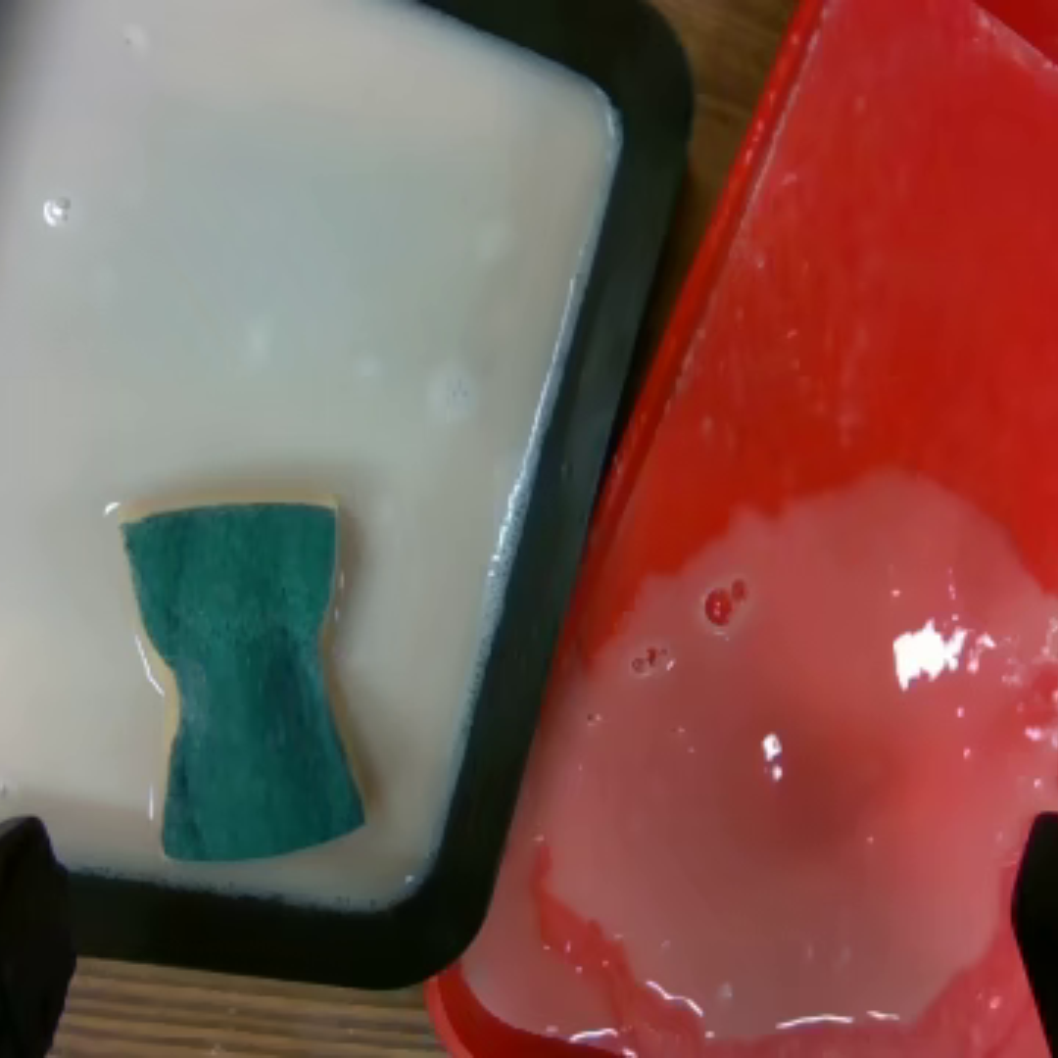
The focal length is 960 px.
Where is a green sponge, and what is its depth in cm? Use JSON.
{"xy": [230, 559], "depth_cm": 24.6}
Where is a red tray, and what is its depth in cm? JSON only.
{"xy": [1000, 218], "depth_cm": 34.4}
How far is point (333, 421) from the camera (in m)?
0.268
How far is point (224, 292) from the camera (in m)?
0.258
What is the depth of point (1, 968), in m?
0.085
